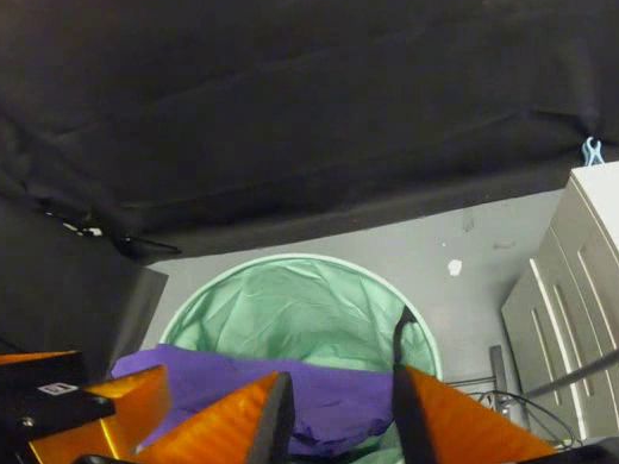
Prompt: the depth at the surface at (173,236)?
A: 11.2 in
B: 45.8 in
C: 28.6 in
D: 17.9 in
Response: B

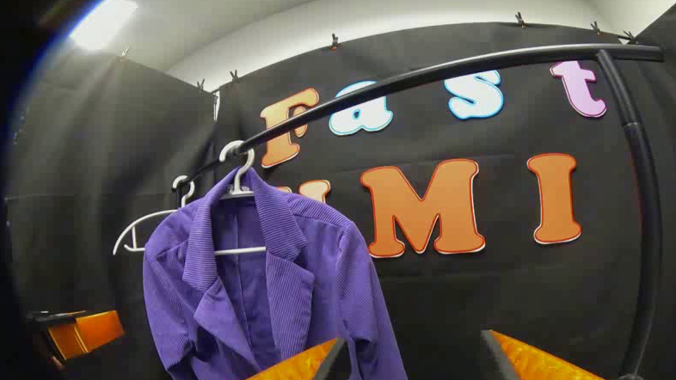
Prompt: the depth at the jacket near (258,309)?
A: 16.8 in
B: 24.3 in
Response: A

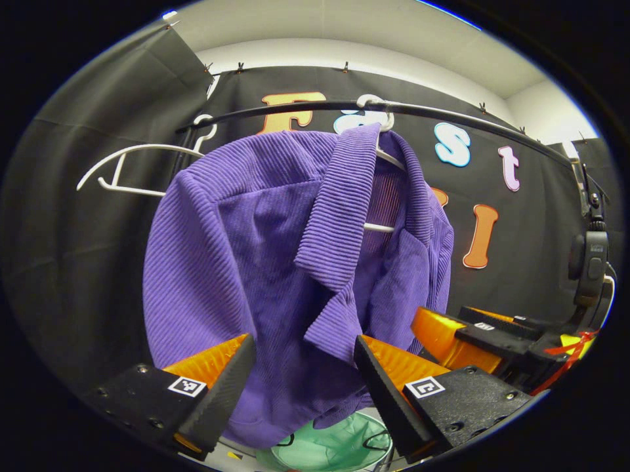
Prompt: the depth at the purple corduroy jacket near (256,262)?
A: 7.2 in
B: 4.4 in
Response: A

